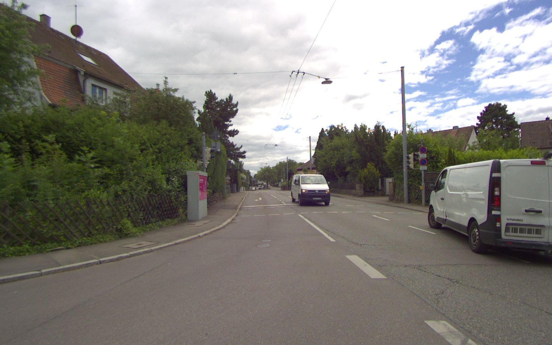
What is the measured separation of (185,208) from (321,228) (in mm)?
5651

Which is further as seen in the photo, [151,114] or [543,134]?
[543,134]

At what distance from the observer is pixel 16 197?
7.30 metres

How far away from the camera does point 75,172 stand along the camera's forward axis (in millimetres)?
9095

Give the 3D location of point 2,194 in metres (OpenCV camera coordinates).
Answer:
(-6.09, 0.47, 6.95)

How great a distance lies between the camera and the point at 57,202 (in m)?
7.56

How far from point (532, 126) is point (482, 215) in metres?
59.5

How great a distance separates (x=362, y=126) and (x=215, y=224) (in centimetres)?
2540

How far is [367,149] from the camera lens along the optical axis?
3119 cm

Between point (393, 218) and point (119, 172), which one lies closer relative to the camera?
point (119, 172)

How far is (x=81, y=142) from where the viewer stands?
438 inches

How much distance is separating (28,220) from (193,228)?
414 centimetres

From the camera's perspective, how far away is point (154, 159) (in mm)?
12356

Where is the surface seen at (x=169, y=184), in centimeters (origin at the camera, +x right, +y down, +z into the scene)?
(-417, 44, 1212)

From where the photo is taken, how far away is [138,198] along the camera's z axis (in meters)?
9.32

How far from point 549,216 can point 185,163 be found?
11.9m

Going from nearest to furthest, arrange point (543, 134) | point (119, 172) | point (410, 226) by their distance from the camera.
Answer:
point (410, 226), point (119, 172), point (543, 134)

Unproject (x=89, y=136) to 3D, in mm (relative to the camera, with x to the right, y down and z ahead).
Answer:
(-6628, -1243, 11093)

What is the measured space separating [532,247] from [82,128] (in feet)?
43.4

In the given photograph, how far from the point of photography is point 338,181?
3519cm

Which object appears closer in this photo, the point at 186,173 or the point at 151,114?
the point at 186,173

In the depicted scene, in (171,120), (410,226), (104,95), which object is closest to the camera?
(410,226)

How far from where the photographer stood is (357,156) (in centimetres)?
3359
